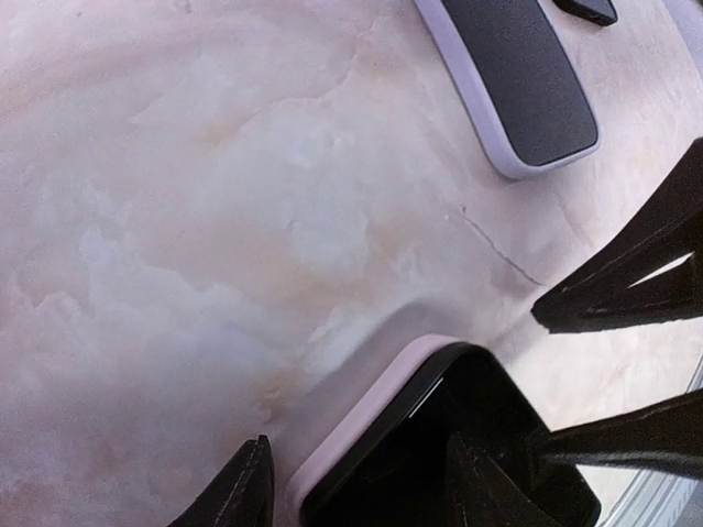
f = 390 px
Operator: Distance of the case located at (358, 430) from the lens?
Robot: That's 98 mm.
Operator: Distance of the surface at (39, 140) from the lens?
Robot: That's 80 mm.
Operator: Distance of the surface at (321, 454) from the lens?
Robot: That's 99 mm.
Operator: Distance of the surface at (342, 459) from the lens?
Robot: That's 93 mm.
Operator: Distance of the surface at (160, 375) from the lens?
Robot: That's 89 mm.
Operator: Distance of the surface at (401, 129) from the lens?
Robot: That's 121 mm.
Operator: Looking from the camera, how much further away is the surface at (522, 45) than the surface at (310, 374)?
Robot: It's 31 mm deeper.
